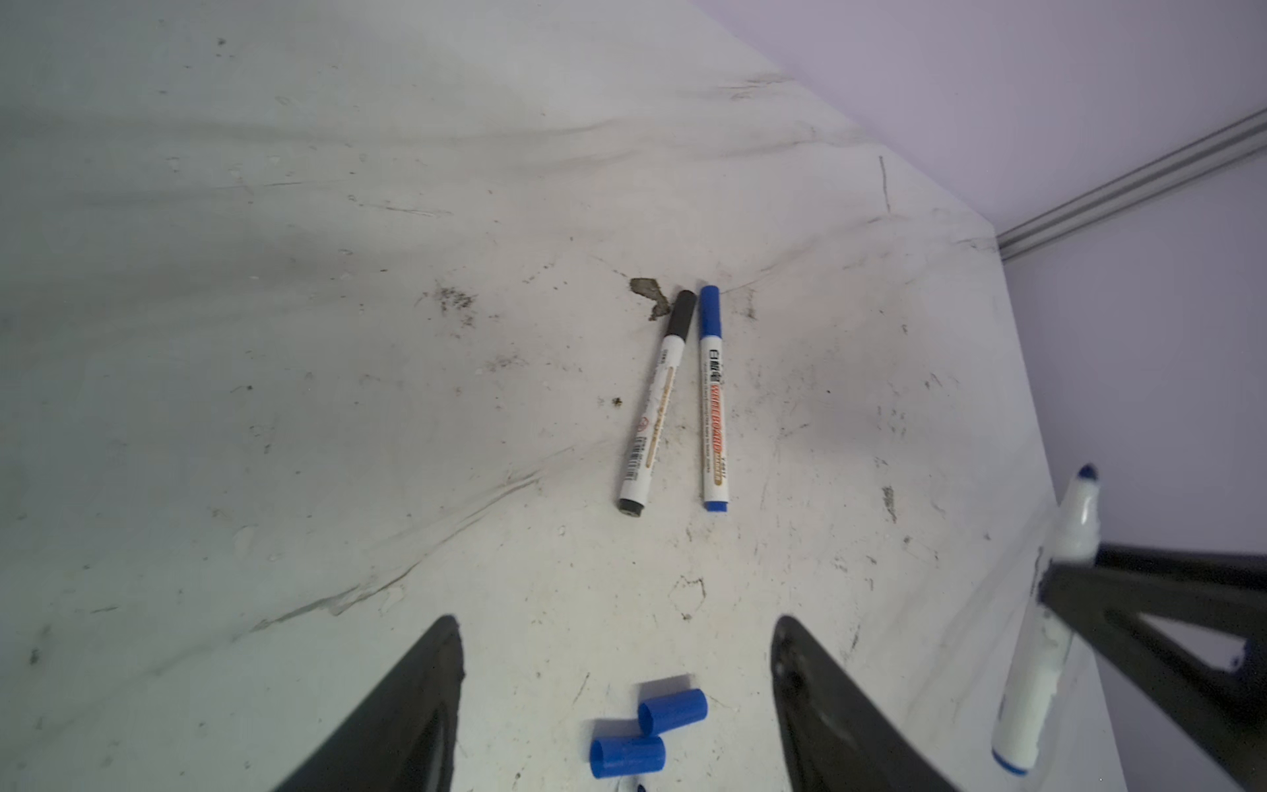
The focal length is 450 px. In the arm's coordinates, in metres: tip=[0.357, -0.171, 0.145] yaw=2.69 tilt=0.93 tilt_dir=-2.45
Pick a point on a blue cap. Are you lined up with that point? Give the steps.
Blue cap: at (675, 711)
Spot straight below the gripper: (479, 607)
Offset right in the image ≈ 0.097 m
Offset up in the image ≈ -0.046 m
Image right, in the arm's axes = (cos(yaw), sin(yaw)) = (cos(2.69), sin(2.69)) = (-0.900, 0.436)
Image up, in the arm's axes = (-sin(yaw), cos(yaw)) = (-0.436, -0.900)
Move = offset right × image right + offset up × image up = 0.097 × (-0.900, 0.436) + (-0.046) × (-0.436, -0.900) = (-0.067, 0.084) m
Target = tip + move = (0.357, -0.171) + (-0.067, 0.084) = (0.290, -0.087) m
Distance to move = √((-0.067)² + 0.084²) = 0.107 m
Lined up (within 0.02 m)? 0.107 ≥ 0.02, so no
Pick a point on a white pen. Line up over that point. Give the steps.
White pen: at (1071, 546)
Spot straight below the gripper: (479, 607)
Offset right in the image ≈ 0.170 m
Offset up in the image ≈ 0.020 m
Image right, in the arm's axes = (cos(yaw), sin(yaw)) = (cos(2.69), sin(2.69)) = (-0.900, 0.436)
Image up, in the arm's axes = (-sin(yaw), cos(yaw)) = (-0.436, -0.900)
Move = offset right × image right + offset up × image up = 0.170 × (-0.900, 0.436) + 0.020 × (-0.436, -0.900) = (-0.162, 0.056) m
Target = tip + move = (0.357, -0.171) + (-0.162, 0.056) = (0.195, -0.115) m
Distance to move = √((-0.162)² + 0.056²) = 0.171 m
Lined up to begin with (within 0.02 m)? 0.171 ≥ 0.02, so no
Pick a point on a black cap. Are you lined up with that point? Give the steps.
Black cap: at (683, 306)
Spot straight below the gripper: (479, 607)
Offset right in the image ≈ 0.106 m
Offset up in the image ≈ 0.160 m
Image right, in the arm's axes = (cos(yaw), sin(yaw)) = (cos(2.69), sin(2.69)) = (-0.900, 0.436)
Image up, in the arm's axes = (-sin(yaw), cos(yaw)) = (-0.436, -0.900)
Move = offset right × image right + offset up × image up = 0.106 × (-0.900, 0.436) + 0.160 × (-0.436, -0.900) = (-0.165, -0.098) m
Target = tip + move = (0.357, -0.171) + (-0.165, -0.098) = (0.192, -0.269) m
Distance to move = √((-0.165)² + (-0.098)²) = 0.192 m
Lined up (within 0.02 m)? 0.192 ≥ 0.02, so no
